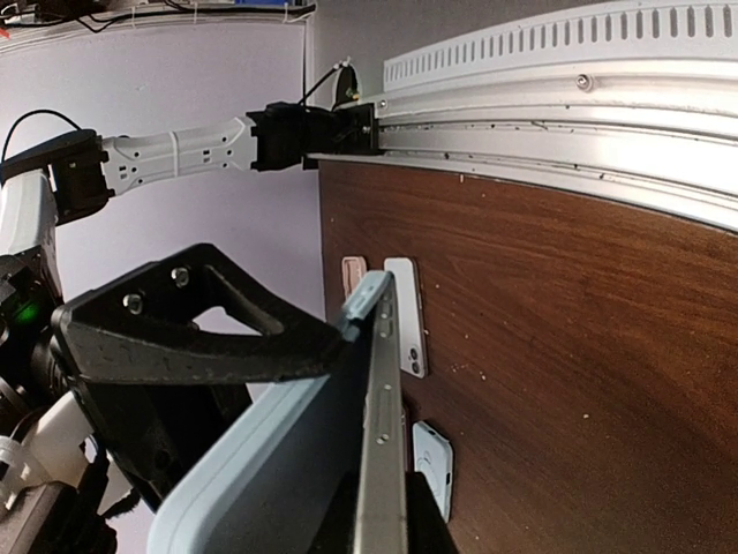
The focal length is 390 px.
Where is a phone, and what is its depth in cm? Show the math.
Location: (413, 358)
Edge pixels: (399, 257), (418, 376)
Span in pixels = √((418 − 399)² + (376 − 257)²) = 121 px
Real span ≈ 14.6 cm
Depth = focal length × real span / span in pixels = 390 × 14.6 / 121 = 47.1 cm
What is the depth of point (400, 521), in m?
0.06
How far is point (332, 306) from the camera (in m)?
0.74
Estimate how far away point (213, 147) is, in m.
0.42
